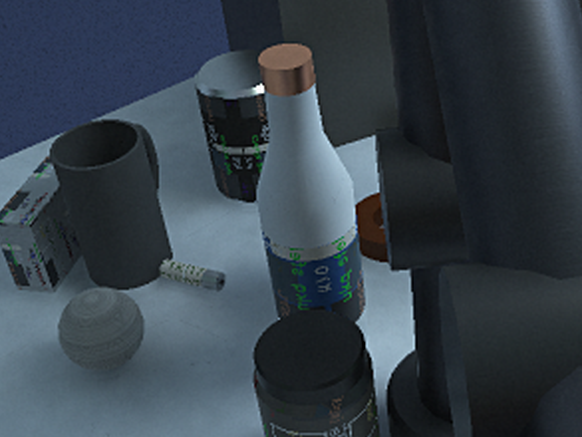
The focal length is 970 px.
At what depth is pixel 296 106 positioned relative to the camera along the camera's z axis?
55.1 centimetres

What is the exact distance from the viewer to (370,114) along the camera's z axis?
876 millimetres

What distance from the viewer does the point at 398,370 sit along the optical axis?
0.61m

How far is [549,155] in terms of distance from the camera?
30.8 cm

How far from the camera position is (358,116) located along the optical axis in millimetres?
872

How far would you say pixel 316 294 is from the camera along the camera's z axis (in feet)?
2.03

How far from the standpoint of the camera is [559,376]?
0.28m

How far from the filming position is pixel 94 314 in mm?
667
